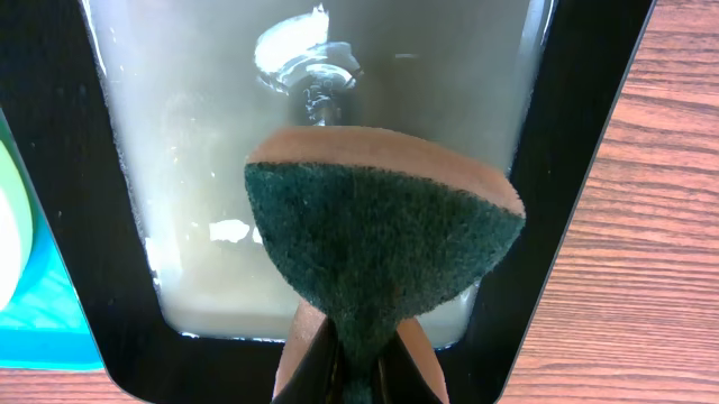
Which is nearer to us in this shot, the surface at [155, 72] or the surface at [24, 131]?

The surface at [24, 131]

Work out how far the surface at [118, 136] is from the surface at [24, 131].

0.039m

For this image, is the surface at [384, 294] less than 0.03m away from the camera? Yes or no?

No

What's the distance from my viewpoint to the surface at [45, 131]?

0.125m

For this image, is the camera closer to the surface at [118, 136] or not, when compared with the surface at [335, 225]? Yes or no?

No

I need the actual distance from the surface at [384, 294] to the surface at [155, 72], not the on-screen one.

0.130m

